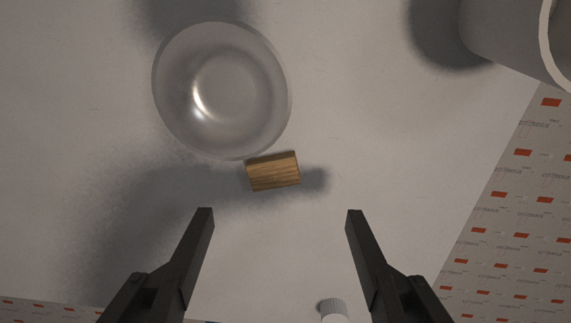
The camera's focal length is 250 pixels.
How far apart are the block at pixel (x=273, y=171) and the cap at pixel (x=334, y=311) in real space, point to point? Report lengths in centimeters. 17.6
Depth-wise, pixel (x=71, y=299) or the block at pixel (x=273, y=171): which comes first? block at pixel (x=273, y=171)
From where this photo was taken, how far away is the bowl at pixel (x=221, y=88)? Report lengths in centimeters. 18.5
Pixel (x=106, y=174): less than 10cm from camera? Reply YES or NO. NO
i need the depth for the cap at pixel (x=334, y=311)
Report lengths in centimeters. 26.8
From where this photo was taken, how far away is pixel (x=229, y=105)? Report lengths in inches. 7.5
